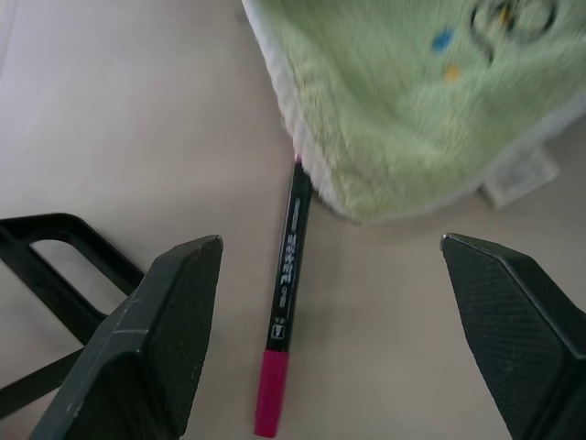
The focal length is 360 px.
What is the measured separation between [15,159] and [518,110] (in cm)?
25.9

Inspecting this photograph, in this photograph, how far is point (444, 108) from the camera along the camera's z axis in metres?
0.14

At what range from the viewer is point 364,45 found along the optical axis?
0.18 m

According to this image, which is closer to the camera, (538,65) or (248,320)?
(538,65)

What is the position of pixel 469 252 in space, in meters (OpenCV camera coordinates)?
(0.043, 0.007, 0.088)

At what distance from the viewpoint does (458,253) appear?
0.308ft

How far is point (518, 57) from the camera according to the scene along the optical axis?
0.443ft

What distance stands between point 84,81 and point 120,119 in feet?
0.14

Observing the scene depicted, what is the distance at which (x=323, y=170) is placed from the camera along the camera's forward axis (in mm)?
154

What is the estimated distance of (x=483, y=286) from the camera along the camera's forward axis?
0.08 m

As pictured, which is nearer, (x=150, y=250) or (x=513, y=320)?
(x=513, y=320)

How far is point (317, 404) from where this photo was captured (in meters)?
0.14

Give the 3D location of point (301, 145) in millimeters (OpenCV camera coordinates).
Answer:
(4, -33, 157)

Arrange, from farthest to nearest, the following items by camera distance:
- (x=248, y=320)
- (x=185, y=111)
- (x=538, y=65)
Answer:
(x=185, y=111) > (x=248, y=320) > (x=538, y=65)

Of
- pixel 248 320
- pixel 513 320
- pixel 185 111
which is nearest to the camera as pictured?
pixel 513 320

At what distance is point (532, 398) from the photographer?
6.5cm

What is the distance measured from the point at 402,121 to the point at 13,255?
0.18 meters

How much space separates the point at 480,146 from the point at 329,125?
0.191ft

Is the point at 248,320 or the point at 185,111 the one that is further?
the point at 185,111

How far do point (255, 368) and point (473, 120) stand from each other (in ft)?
0.43

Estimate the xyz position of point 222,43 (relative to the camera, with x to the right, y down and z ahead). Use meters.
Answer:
(-0.040, -0.100, 0.200)

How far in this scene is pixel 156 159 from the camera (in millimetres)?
190

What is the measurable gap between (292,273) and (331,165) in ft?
0.16
